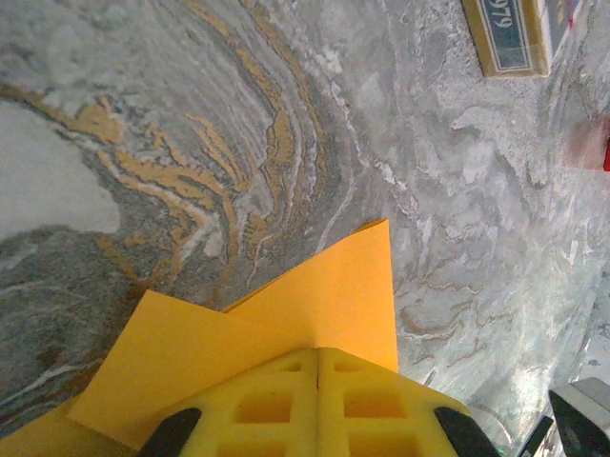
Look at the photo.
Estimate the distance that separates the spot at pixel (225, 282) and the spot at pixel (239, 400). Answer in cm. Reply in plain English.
The segment joining the spot at pixel (225, 282) and the spot at pixel (239, 400) has a length of 2.2 centimetres.
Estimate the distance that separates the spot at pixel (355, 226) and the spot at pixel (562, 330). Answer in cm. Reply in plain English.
The segment joining the spot at pixel (355, 226) and the spot at pixel (562, 330) has a length of 38.3 centimetres.
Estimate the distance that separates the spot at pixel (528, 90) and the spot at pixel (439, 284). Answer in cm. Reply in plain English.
The segment joining the spot at pixel (528, 90) and the spot at pixel (439, 284) has a length of 8.9 centimetres.
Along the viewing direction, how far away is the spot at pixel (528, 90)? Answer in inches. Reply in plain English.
The z-distance from the camera to the spot at pixel (528, 90) is 6.0 inches.
